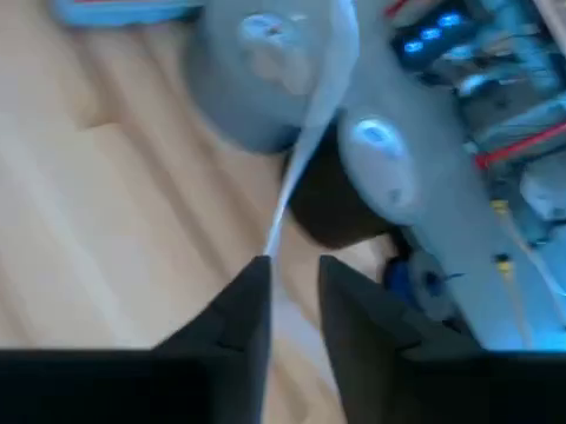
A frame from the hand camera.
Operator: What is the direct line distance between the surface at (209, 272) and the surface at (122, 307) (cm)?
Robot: I get 6.3cm.
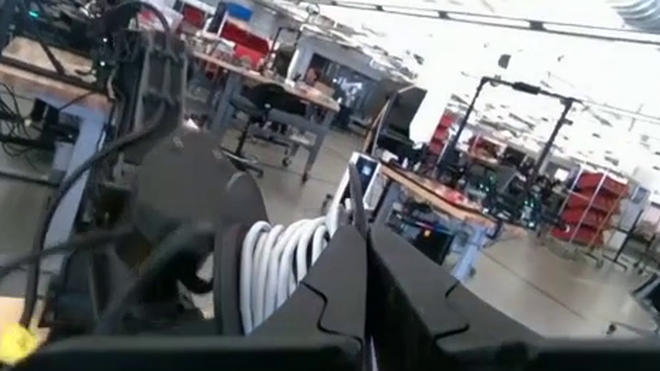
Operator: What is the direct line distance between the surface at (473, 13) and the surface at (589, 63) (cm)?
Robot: I get 140.6cm.
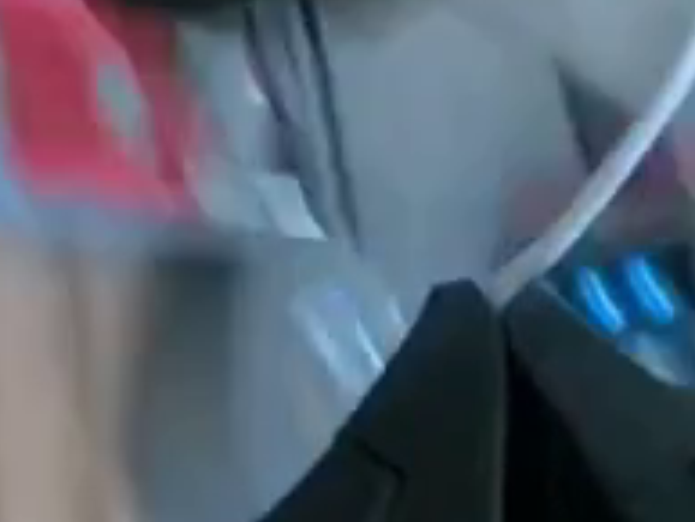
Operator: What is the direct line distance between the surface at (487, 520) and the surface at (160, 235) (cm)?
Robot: I get 34.4cm.
